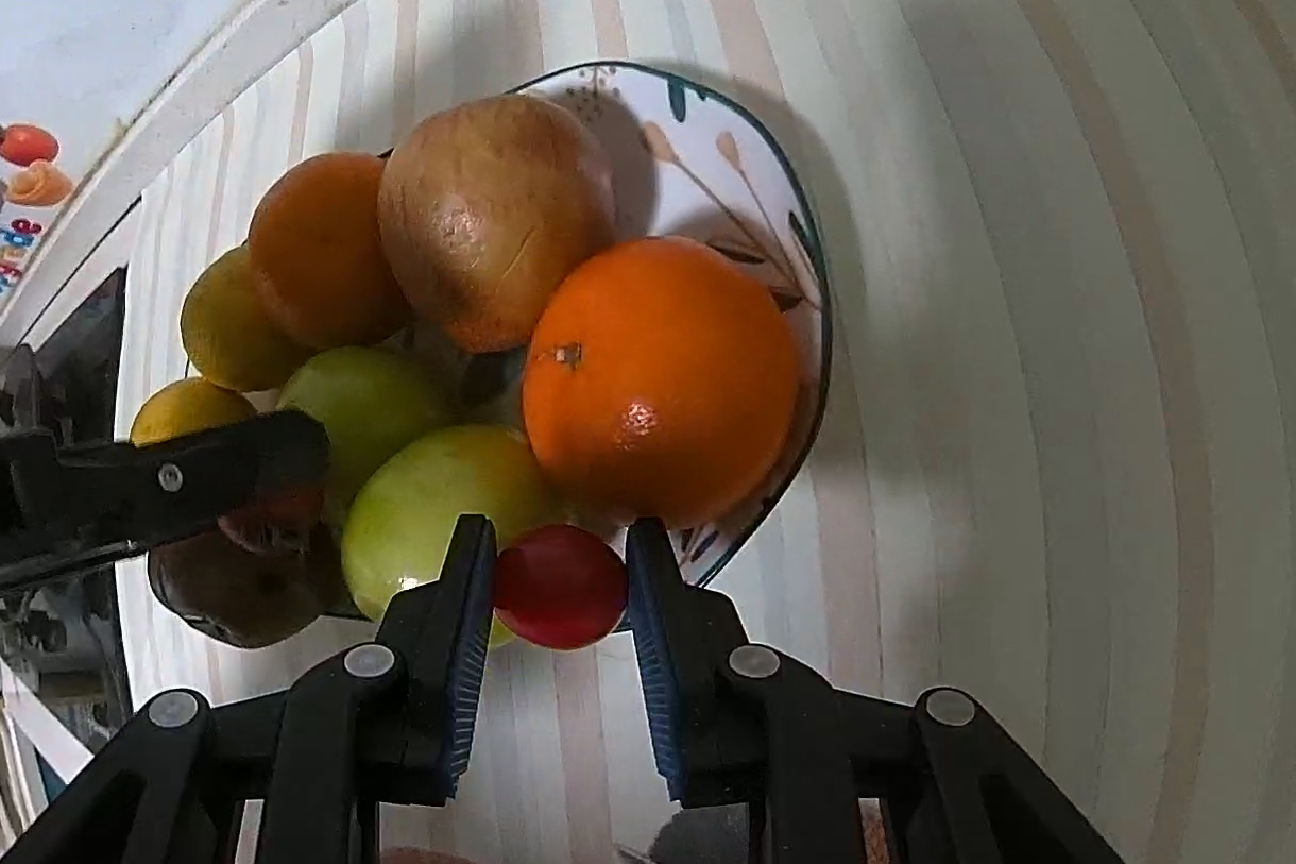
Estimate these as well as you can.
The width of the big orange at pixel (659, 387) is 5.6 centimetres.
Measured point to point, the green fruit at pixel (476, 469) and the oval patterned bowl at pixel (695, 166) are 9.7 centimetres apart.
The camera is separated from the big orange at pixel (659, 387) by 12.0 centimetres.
